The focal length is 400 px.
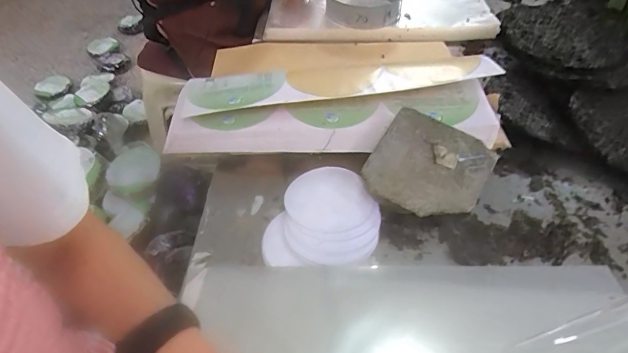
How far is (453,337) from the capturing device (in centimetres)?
43.2

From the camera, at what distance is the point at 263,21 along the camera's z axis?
89.3 cm

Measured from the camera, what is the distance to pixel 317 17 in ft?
2.939

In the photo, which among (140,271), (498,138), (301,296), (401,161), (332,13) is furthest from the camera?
(332,13)

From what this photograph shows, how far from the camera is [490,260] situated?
1.600ft

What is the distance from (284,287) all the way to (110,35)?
2121mm

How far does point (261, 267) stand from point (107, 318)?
0.638ft

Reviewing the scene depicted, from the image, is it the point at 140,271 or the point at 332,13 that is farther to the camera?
the point at 332,13

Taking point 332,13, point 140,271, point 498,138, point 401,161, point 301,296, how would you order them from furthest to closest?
point 332,13, point 498,138, point 401,161, point 301,296, point 140,271

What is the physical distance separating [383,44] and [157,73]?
609mm

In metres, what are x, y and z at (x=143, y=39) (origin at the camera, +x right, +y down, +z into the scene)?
(-0.886, -0.709, 2.092)

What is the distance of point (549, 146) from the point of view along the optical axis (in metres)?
0.603

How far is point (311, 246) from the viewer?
50.4 centimetres

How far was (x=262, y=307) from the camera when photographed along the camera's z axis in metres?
0.484

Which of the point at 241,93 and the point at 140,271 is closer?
the point at 140,271

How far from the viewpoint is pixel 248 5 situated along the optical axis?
2.753ft

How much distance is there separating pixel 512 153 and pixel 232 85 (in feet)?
1.438

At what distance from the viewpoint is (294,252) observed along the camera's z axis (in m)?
0.498

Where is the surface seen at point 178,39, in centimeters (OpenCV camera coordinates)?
(-30.0, -30.5, 89.6)

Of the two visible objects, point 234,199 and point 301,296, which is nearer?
point 301,296

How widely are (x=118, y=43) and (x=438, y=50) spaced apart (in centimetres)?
178.1

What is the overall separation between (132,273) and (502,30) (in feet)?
2.716

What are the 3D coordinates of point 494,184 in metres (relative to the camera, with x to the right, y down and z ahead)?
(0.259, 0.011, 0.581)
